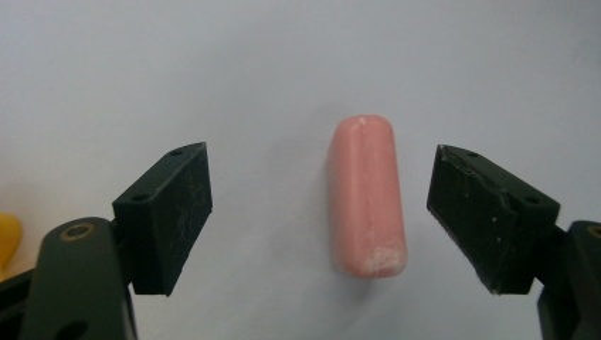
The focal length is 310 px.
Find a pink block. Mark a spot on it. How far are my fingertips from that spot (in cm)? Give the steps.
Where the fingertips would meet: pixel (328, 175), depth ~ 11.2 cm
Pink block: pixel (366, 196), depth ~ 13.9 cm
Ahead = object depth - fingertip depth = 13.9 - 11.2 = 2.7 cm
Right of the fingertips ~ 2.0 cm
Down from the fingertips ~ 1.0 cm
Distance = sqrt(ahead**2 + right**2 + down**2) = sqrt(2.7**2 + 2.0**2 + 1.0**2) = 3.5 cm
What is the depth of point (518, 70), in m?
0.22
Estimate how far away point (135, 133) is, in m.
0.20
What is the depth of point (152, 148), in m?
0.20
